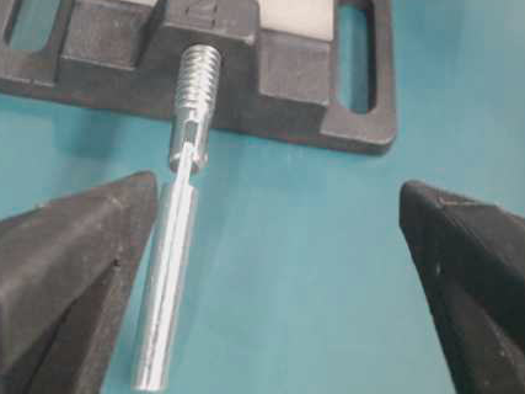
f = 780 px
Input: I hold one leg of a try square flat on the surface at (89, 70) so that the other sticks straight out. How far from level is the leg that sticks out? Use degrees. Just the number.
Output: 4
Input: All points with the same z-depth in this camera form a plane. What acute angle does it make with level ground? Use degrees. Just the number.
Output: 32
